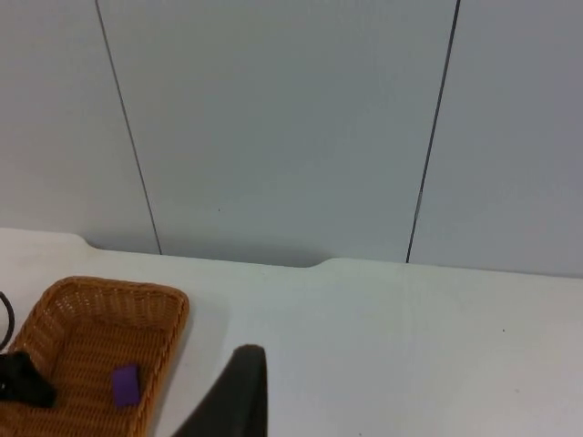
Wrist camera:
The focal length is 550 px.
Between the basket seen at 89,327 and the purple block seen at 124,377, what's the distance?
~12.8 cm
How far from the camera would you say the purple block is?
66.7 cm or so.
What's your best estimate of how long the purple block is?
around 4.4 cm
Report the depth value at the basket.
Around 76.1 cm.
